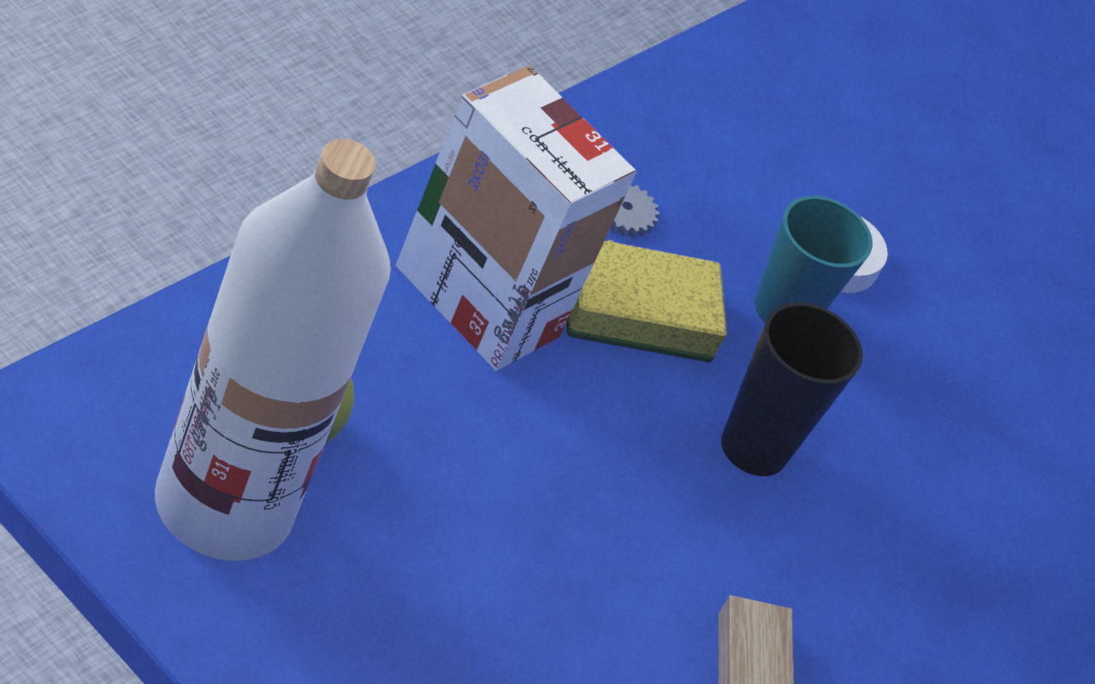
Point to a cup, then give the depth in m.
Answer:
[813,254], 2.066 m

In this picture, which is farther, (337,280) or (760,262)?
(760,262)

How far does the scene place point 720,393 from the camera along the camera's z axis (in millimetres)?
2005

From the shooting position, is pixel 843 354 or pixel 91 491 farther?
pixel 843 354

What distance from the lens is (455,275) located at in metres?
1.95

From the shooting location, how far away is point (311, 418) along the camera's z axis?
5.581 feet

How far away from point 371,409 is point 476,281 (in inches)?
4.39

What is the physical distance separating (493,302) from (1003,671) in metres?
0.41

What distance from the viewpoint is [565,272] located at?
6.279 ft

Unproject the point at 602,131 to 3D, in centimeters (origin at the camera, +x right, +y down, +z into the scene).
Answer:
(4.0, -15.3, 214.0)

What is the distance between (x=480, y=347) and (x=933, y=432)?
1.075 ft

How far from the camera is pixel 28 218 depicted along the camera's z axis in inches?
120.41

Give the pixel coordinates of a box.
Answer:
(513,216)

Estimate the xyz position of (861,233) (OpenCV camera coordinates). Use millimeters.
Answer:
(216, -74, 2032)

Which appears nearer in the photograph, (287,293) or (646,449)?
(287,293)

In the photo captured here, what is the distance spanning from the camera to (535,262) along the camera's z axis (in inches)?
74.17

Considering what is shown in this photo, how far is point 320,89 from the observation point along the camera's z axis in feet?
10.87

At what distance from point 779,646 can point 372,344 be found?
1.097ft

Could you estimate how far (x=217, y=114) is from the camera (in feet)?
10.62
